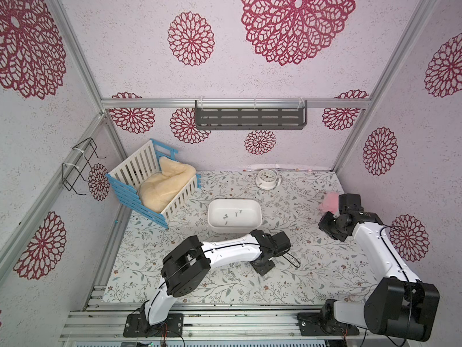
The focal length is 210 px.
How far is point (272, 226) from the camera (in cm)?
101.7
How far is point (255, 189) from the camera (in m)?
1.163
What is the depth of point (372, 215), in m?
0.592
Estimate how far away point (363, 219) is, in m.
0.578
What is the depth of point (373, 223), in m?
0.569
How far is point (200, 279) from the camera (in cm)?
49.8
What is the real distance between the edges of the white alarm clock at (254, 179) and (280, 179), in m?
0.137
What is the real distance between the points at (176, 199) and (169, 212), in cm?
6.9
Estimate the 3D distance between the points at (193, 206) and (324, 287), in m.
0.674
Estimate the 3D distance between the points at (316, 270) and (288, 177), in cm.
52.9
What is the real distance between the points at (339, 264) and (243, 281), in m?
0.410
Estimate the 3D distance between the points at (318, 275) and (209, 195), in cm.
61.7
